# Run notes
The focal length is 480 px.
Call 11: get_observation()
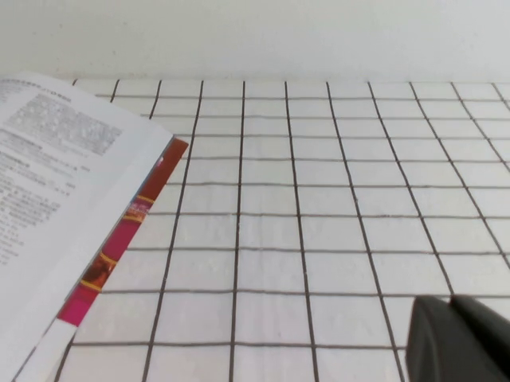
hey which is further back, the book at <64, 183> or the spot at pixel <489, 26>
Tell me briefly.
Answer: the spot at pixel <489, 26>
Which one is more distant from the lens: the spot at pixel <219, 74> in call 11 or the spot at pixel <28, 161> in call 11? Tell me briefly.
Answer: The spot at pixel <219, 74> in call 11, I'd say.
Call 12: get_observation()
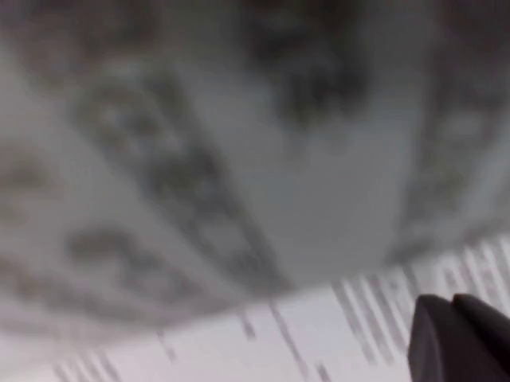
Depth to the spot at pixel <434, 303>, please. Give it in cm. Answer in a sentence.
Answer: It's 10.8 centimetres away.
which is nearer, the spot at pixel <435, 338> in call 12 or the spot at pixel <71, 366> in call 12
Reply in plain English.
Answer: The spot at pixel <435, 338> in call 12, by the look of it.
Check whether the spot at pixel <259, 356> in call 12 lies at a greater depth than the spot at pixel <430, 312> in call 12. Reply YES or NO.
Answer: YES
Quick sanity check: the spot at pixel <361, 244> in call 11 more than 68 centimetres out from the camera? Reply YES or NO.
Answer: NO
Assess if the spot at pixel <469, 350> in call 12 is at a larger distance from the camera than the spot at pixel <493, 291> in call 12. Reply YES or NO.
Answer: NO
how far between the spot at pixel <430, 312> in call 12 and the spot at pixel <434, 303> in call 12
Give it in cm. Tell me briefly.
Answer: Estimated: 0.4 centimetres.
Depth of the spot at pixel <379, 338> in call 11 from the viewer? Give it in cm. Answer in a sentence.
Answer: It's about 29.7 centimetres away.
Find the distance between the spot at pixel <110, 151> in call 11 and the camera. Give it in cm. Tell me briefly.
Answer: 41.2 centimetres or so.
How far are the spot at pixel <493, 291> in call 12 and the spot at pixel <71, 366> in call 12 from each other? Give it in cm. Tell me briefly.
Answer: Around 12.2 centimetres.
